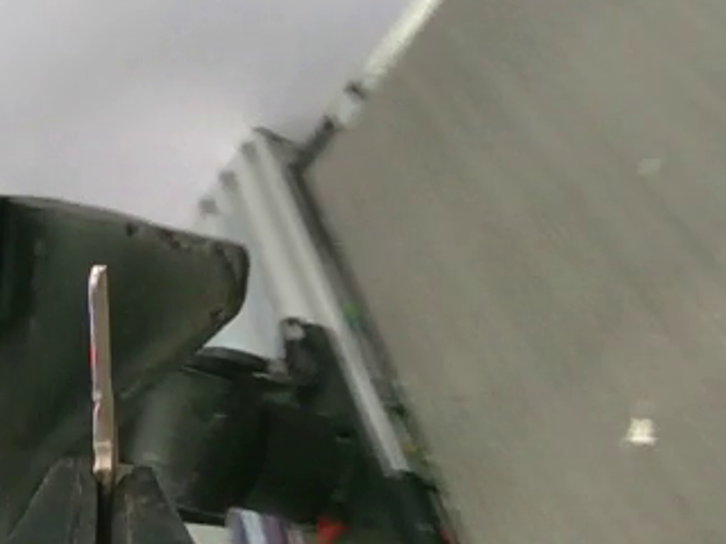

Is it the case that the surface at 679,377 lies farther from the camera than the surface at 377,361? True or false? False.
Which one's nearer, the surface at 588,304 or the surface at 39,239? The surface at 39,239.
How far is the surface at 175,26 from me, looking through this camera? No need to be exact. About 71 cm.
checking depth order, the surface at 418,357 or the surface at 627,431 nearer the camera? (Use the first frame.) The surface at 627,431.
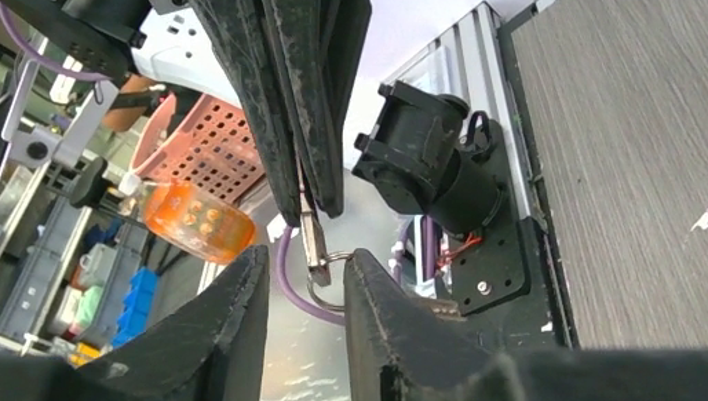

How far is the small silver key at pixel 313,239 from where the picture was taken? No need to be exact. About 15 cm.
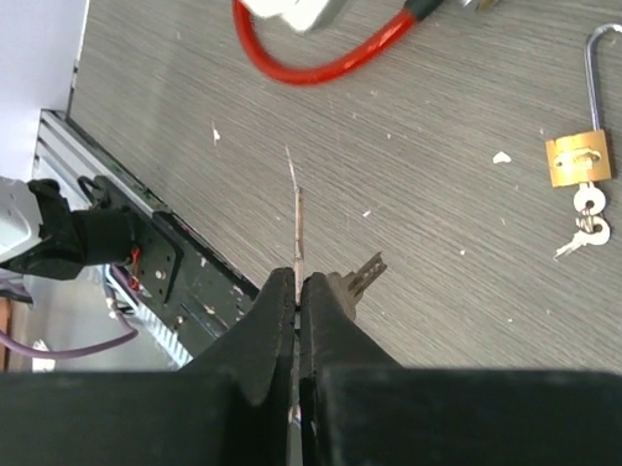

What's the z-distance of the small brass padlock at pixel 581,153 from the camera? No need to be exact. About 28 cm.
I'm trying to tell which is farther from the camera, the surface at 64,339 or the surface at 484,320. The surface at 64,339.
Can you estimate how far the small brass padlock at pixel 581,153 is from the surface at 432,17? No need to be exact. About 13 cm.
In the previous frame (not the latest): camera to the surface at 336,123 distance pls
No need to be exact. About 17 cm.
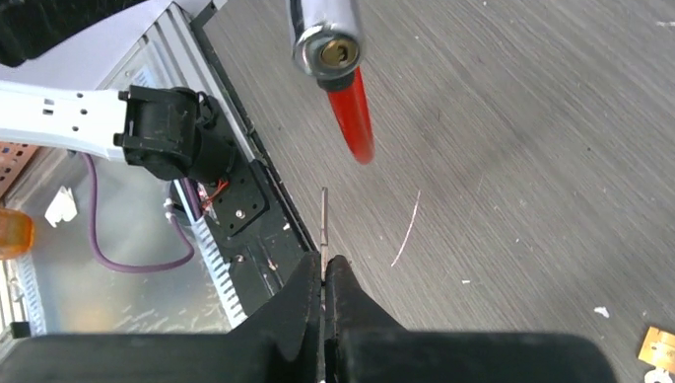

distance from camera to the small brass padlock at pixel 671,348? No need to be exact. About 30 cm.
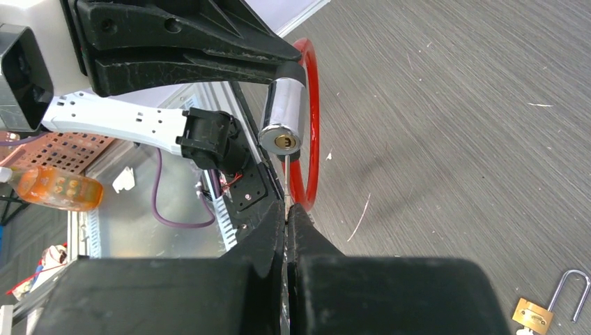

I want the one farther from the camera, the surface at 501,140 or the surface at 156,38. The surface at 501,140.
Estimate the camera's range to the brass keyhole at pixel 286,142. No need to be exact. About 16 cm.
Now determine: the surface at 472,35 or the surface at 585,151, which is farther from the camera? The surface at 472,35.
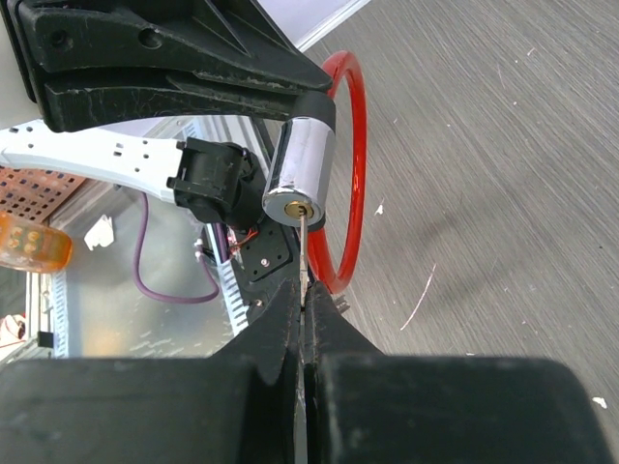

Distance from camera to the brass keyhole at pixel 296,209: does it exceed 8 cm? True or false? True.
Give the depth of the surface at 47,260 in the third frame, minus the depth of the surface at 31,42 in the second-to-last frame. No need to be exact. 35 cm.
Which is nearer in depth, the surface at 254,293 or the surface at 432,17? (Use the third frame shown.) The surface at 432,17.
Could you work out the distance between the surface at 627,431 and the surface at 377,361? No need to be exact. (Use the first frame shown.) About 17 cm.
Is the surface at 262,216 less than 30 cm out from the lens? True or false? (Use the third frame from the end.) False.
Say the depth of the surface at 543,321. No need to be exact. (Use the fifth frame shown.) About 31 cm.
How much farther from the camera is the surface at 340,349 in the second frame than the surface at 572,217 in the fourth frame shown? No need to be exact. 25 cm.
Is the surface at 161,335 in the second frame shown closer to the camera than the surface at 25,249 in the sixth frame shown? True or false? True.
